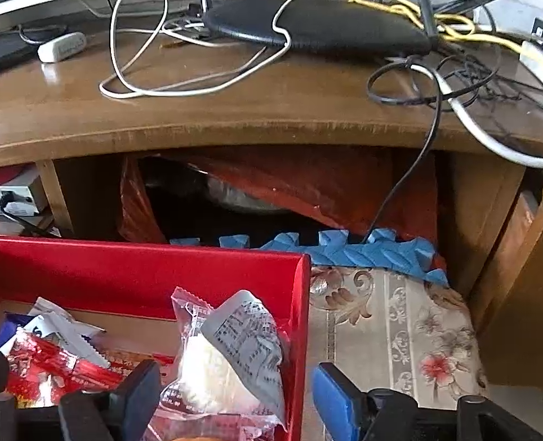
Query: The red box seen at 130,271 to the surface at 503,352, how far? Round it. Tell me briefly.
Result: Straight line: 14 inches.
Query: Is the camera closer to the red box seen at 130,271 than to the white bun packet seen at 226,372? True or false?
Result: false
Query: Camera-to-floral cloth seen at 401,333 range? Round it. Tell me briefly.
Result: Maybe 12 inches.
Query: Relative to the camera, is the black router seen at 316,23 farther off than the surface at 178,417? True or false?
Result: true
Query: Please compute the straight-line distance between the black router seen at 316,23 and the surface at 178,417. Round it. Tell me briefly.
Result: Around 14 inches, point to point.
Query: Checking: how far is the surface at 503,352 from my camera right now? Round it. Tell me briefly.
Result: Depth: 14 inches.
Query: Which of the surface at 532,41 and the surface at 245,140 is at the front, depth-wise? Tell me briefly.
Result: the surface at 245,140
